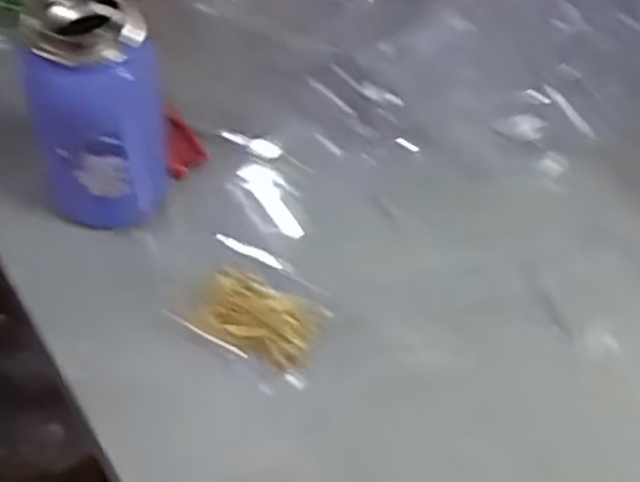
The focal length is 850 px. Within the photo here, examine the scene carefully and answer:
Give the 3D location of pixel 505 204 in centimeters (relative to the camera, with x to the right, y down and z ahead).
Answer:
(12.8, -2.5, 58.7)

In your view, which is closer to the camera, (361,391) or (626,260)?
(361,391)

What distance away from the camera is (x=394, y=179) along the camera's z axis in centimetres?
59.3

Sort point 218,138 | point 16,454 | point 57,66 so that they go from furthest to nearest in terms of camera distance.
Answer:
1. point 16,454
2. point 218,138
3. point 57,66

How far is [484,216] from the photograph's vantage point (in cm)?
58.0

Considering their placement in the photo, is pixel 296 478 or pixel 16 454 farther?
pixel 16 454

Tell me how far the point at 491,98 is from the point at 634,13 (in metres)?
0.121

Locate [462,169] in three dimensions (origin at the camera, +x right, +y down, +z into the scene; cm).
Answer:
(10.0, -5.0, 60.1)

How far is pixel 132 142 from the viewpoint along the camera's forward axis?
0.507 metres

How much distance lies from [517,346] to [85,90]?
291 mm

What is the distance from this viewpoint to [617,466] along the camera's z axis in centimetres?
46.6

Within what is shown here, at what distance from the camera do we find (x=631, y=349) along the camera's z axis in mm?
518

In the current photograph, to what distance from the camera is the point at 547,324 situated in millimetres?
526

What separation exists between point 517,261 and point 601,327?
0.219 ft

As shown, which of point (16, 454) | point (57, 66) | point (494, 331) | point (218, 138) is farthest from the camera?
point (16, 454)

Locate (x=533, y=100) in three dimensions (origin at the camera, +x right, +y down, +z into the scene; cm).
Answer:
(15.6, -10.3, 62.7)

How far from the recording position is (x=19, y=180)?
574 mm

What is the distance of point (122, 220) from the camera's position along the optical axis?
550mm

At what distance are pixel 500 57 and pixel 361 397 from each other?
28.9 centimetres

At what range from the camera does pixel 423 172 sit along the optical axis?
1.963 ft

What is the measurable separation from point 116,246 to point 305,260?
0.122 m

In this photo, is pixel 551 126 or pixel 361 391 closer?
pixel 361 391

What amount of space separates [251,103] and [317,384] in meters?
0.229
